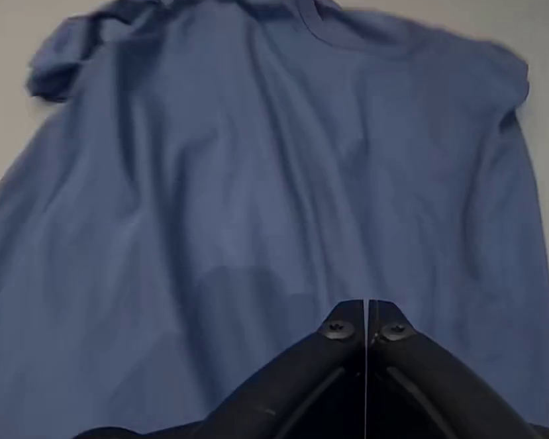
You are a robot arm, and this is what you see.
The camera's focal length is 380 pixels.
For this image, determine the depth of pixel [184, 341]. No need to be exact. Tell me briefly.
Estimated at 0.20 m.
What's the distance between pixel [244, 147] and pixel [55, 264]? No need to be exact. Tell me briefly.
It comes to 0.15 m.
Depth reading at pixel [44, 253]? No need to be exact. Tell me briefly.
Approximately 0.23 m.
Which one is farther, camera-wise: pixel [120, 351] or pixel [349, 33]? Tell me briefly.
Farther: pixel [349, 33]
